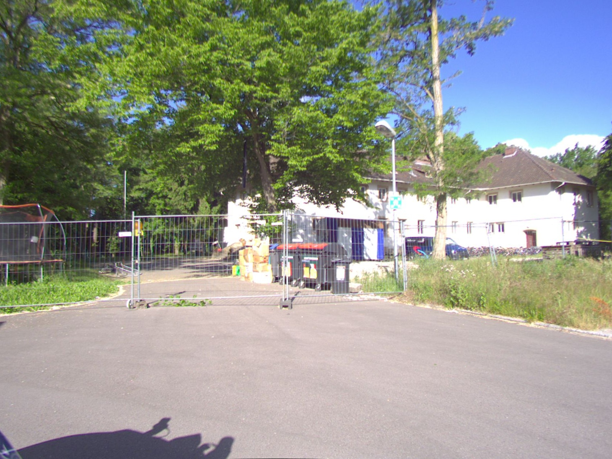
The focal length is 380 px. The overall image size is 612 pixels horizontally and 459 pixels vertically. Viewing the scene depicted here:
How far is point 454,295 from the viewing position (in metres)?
8.79

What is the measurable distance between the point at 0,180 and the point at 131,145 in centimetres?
995

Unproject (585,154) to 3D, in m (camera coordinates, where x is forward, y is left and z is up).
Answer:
(84.06, -58.06, 15.22)

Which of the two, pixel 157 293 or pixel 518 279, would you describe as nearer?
pixel 518 279

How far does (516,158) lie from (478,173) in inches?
1324

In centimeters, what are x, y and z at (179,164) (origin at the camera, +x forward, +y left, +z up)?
(1708, 580, 291)

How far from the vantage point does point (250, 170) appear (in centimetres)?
1879

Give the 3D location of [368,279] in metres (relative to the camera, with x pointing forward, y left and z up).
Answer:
(12.07, -1.93, -1.52)

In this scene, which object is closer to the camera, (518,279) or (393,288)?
(518,279)

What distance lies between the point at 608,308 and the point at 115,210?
74438 millimetres

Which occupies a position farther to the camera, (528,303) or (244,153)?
(244,153)

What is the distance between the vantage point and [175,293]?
10867 mm

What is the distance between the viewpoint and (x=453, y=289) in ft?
30.7

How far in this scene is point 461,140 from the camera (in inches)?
753

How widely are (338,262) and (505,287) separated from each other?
410 centimetres

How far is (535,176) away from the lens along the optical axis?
4168cm

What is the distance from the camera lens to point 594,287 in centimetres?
820

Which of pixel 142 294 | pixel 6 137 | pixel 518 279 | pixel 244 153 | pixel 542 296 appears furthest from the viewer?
pixel 6 137

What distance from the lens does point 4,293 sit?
9.42 meters

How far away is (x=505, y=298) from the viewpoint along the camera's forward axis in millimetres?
8145

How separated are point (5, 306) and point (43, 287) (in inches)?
114

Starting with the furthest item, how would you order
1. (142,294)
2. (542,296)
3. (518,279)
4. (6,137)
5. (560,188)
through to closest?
(560,188), (6,137), (142,294), (518,279), (542,296)

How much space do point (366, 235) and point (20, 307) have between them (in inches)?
703
